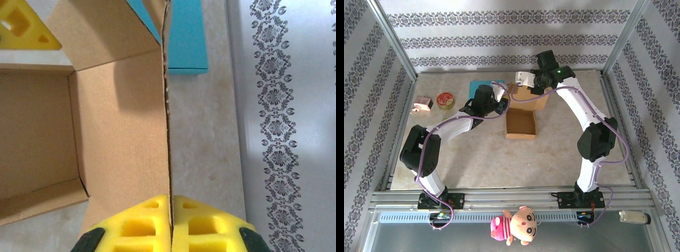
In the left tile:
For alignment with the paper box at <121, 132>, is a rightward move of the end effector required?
no
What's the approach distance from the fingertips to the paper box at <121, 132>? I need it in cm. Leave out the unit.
7.0
